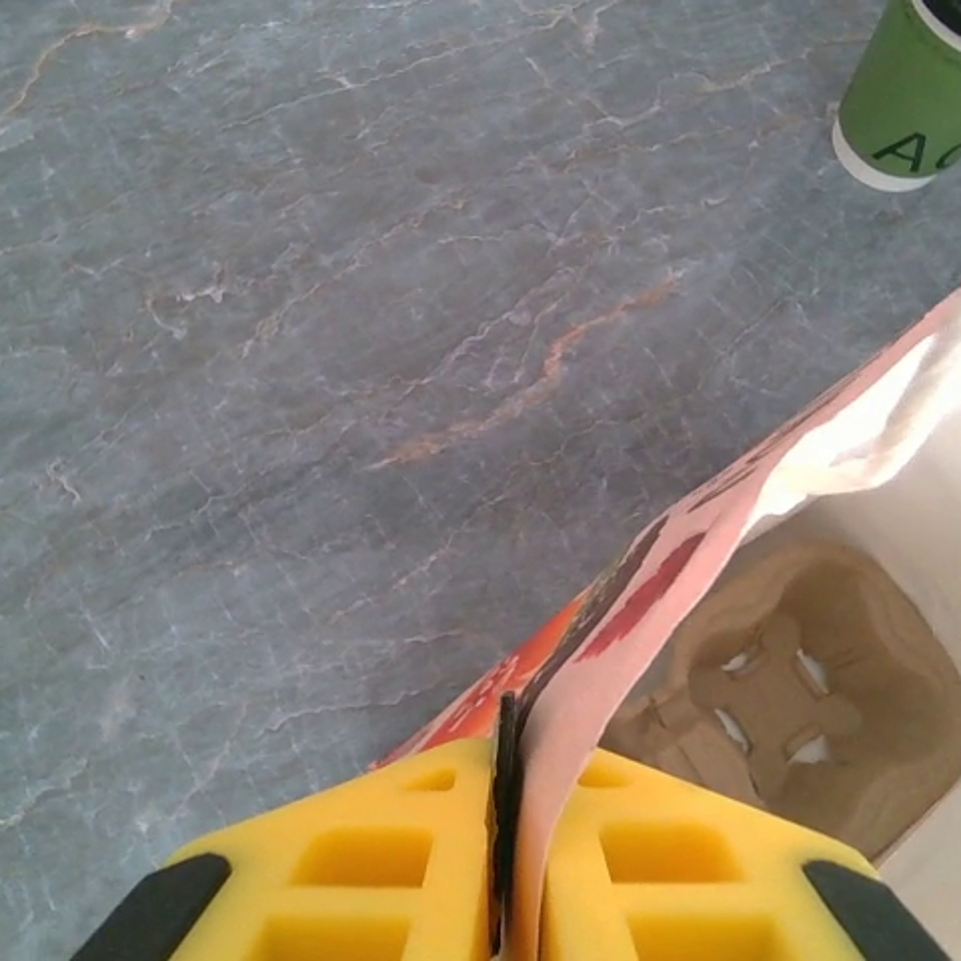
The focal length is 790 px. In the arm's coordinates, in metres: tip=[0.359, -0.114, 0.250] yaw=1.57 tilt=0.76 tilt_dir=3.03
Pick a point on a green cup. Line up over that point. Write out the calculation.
Green cup: pixel (947, 69)
Where the gripper would land: (462, 745)
Error right in the image ≈ 0.200 m
Error up in the image ≈ 0.266 m
Image right, in the arm's axes = (cos(yaw), sin(yaw)) = (cos(1.57), sin(1.57)) = (0.001, 1.000)
Image up, in the arm's axes = (-sin(yaw), cos(yaw)) = (-1.000, 0.001)
Move = error right * image right + error up * image up = 0.200 * (0.001, 1.000) + 0.266 * (-1.000, 0.001) = (-0.266, 0.200) m
New position = tip + move = (0.359, -0.114) + (-0.266, 0.200) = (0.093, 0.086) m
Length of the move = sqrt((-0.266)^2 + 0.200^2) = 0.333 m
Already lined up (within 0.02 m)? 0.333 >= 0.02, so no
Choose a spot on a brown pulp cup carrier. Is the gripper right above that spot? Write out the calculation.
Brown pulp cup carrier: pixel (809, 699)
Where the gripper would land: (462, 745)
Error right in the image ≈ 0.132 m
Error up in the image ≈ 0.014 m
Image right, in the arm's axes = (cos(yaw), sin(yaw)) = (cos(1.57), sin(1.57)) = (0.001, 1.000)
Image up, in the arm's axes = (-sin(yaw), cos(yaw)) = (-1.000, 0.001)
Move = error right * image right + error up * image up = 0.132 * (0.001, 1.000) + 0.014 * (-1.000, 0.001) = (-0.014, 0.132) m
New position = tip + move = (0.359, -0.114) + (-0.014, 0.132) = (0.345, 0.018) m
Length of the move = sqrt((-0.014)^2 + 0.132^2) = 0.133 m
Lined up (within 0.02 m)? 0.133 >= 0.02, so no
